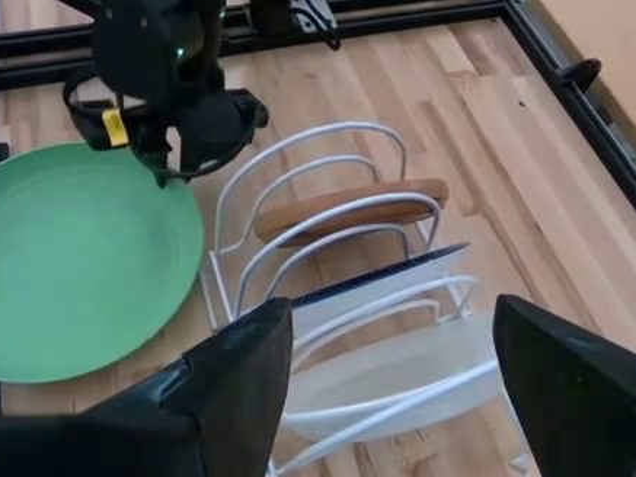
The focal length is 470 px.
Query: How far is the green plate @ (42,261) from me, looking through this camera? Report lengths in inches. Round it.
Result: around 19 inches
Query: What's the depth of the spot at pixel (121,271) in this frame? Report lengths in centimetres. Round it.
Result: around 49 centimetres
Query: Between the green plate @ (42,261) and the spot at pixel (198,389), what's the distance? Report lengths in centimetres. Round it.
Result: around 50 centimetres
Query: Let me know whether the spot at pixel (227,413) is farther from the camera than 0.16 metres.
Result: nope
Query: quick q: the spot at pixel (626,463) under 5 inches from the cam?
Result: yep
